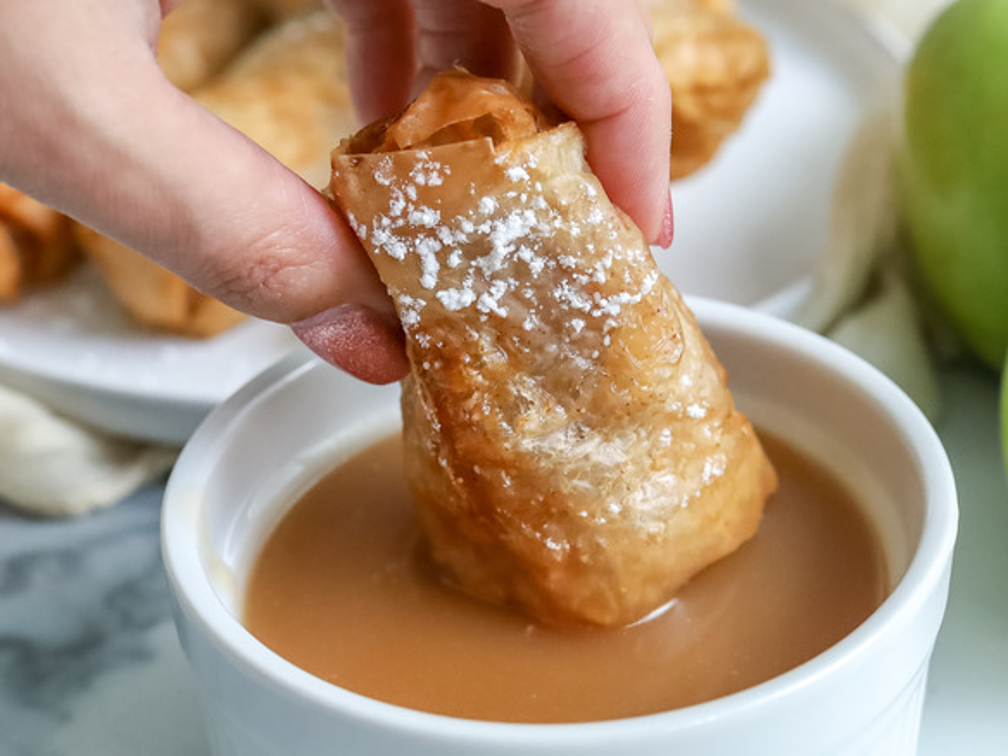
Prompt: Tell me how wide the pastry roll at pixel (542, 368) is.
Response: 3.8 cm

Prompt: For this image, determine the depth of the pastry roll at pixel (542, 368).
Response: 26.2 cm

